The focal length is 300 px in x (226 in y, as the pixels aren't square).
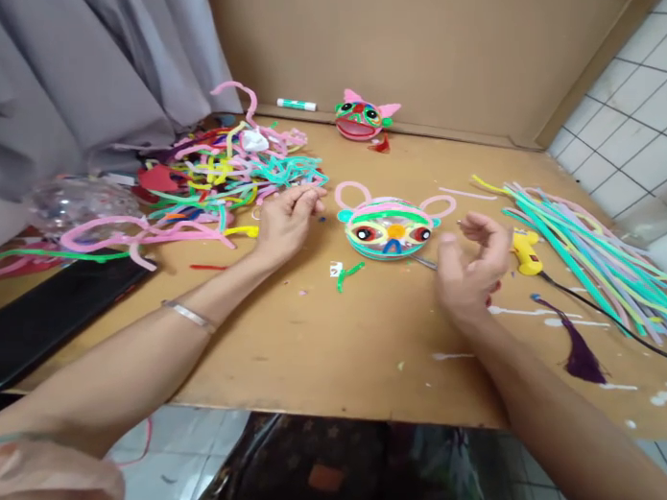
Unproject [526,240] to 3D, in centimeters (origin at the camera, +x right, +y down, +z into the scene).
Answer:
(29.3, -1.9, 42.9)

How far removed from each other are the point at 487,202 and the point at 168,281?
524 millimetres

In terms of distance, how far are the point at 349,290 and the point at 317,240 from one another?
0.346 feet

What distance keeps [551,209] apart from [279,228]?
1.524ft

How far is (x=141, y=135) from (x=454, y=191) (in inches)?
21.40

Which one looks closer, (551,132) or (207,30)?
(207,30)

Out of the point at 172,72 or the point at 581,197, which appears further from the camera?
the point at 581,197

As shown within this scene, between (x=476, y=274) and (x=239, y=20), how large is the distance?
91.4cm

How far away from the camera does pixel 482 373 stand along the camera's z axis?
31.1 cm

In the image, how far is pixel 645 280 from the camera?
0.377 meters

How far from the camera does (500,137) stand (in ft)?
2.356

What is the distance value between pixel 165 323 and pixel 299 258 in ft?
0.551

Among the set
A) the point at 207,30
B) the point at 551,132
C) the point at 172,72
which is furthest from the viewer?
the point at 551,132

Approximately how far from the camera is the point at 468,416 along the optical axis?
0.949ft

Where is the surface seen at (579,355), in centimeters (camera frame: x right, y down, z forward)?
(27.1, 15.3, 32.8)

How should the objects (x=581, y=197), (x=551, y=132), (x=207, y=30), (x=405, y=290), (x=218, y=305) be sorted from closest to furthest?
(x=218, y=305) → (x=405, y=290) → (x=207, y=30) → (x=581, y=197) → (x=551, y=132)

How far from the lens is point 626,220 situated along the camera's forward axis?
0.482m

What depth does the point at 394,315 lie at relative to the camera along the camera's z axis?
35.0 centimetres

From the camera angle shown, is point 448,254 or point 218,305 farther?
point 218,305

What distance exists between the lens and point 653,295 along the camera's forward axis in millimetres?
362

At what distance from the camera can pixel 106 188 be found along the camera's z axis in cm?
36.6

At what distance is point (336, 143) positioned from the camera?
0.640 metres

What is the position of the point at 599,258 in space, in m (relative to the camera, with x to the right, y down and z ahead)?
(0.389, 0.018, 0.407)
